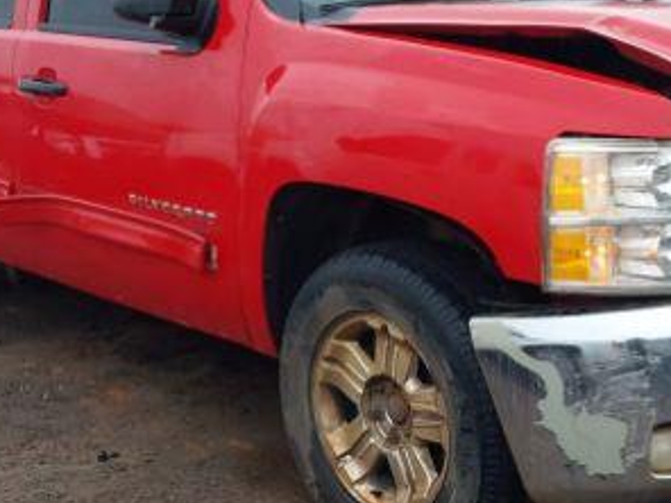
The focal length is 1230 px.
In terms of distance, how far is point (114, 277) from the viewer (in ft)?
13.3

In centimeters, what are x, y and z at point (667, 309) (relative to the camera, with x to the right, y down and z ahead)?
(68, 12, 249)

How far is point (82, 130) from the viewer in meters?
3.95

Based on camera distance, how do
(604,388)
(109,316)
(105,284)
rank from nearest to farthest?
(604,388), (105,284), (109,316)

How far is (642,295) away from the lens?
254cm

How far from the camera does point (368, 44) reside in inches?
119

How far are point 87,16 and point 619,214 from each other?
220cm

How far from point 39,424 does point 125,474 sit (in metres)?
0.63

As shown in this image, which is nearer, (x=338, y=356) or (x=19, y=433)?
(x=338, y=356)

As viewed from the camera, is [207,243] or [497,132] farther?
[207,243]

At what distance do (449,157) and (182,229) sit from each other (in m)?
1.14

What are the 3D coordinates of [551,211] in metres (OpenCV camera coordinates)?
(0.45, -0.08, 2.54)

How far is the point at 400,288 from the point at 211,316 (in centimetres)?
94

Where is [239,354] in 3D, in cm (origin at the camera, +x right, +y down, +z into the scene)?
(-39, 42, 497)

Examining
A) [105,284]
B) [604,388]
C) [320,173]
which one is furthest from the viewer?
[105,284]

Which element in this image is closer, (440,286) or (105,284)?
(440,286)

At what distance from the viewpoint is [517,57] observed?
2745mm

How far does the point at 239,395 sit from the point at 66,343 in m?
1.10

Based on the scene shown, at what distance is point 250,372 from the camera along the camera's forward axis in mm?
4756

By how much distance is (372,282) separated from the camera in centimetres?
298

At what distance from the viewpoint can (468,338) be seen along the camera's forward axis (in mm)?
2788

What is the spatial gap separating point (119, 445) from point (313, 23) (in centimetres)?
164

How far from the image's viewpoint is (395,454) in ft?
10.1
